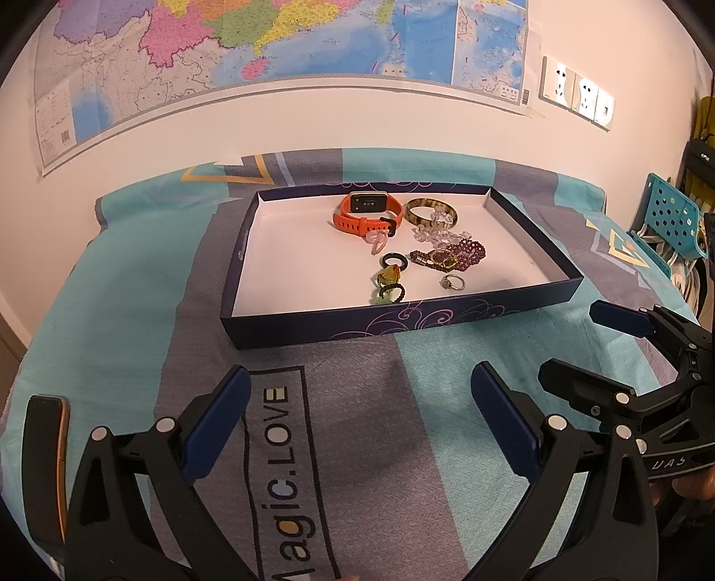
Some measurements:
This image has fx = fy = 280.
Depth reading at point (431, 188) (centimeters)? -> approx. 31.4 cm
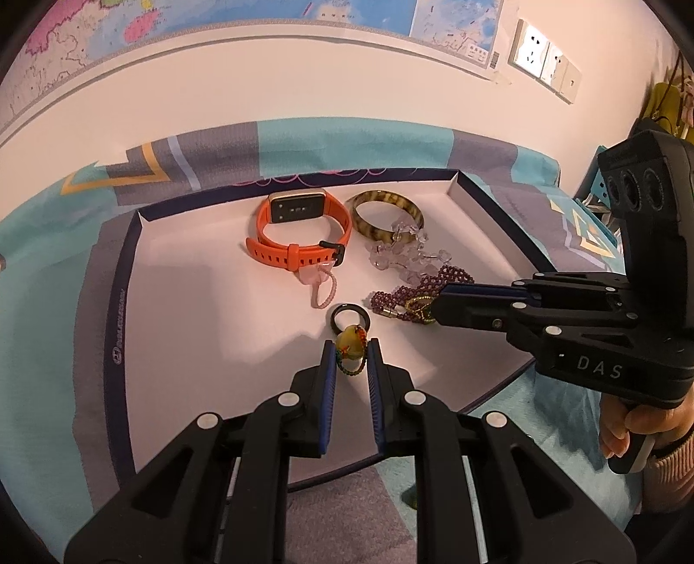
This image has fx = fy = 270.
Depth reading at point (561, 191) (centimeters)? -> approx. 39.9 cm
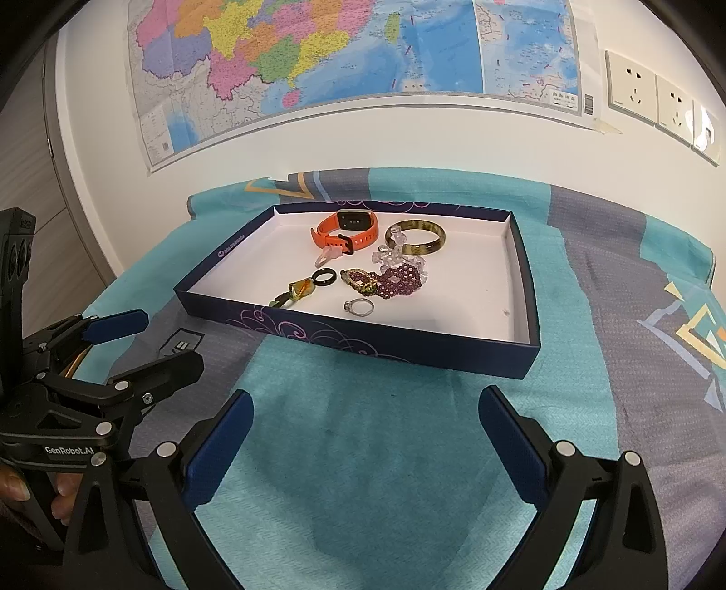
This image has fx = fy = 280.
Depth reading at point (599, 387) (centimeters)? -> approx. 12.9 cm
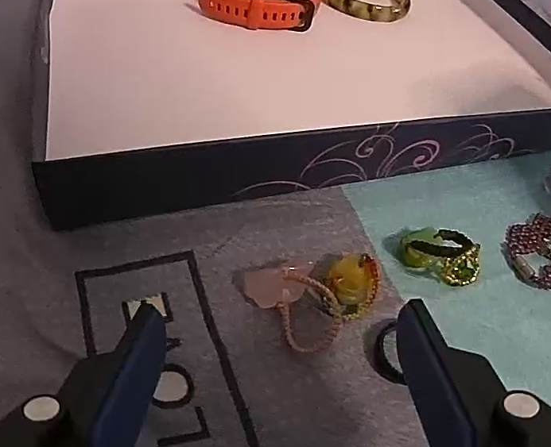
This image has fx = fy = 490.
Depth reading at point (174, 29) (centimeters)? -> approx. 23.9 cm
